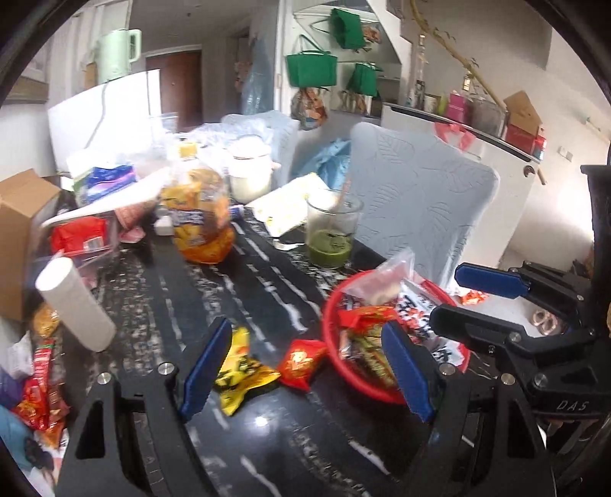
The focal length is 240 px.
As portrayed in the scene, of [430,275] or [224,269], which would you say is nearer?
[224,269]

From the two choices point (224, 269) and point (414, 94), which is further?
point (414, 94)

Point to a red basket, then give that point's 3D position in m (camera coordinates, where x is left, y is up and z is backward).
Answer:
[331,337], at (-0.027, -0.076, -0.221)

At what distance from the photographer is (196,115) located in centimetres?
290.2

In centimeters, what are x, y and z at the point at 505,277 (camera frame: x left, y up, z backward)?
(-13.8, -1.2, -11.7)

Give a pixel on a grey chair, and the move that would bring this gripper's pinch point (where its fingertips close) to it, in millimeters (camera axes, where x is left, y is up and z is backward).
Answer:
(420, 190), offset (-301, 212, -407)

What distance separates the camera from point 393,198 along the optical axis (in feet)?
1.93

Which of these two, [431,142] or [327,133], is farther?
[327,133]

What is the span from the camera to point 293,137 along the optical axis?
1.863ft

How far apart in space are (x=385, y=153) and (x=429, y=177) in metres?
0.14

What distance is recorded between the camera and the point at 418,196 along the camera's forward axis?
54.3 cm

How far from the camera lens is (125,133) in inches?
16.34

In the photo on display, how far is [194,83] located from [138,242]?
364.1cm

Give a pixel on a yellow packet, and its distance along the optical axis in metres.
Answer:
[241, 371], 0.206 metres

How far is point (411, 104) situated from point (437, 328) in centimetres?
175.6

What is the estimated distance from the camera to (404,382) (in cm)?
7.8

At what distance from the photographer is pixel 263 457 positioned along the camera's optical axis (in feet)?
0.55

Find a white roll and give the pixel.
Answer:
[75,302]

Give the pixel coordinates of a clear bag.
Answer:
(390, 275)

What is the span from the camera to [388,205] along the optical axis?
0.60 meters

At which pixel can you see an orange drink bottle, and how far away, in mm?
(199, 225), 321 mm

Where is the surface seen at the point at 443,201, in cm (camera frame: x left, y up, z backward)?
(-34.7, 14.5, -50.0)

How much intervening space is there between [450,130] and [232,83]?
2.49 meters
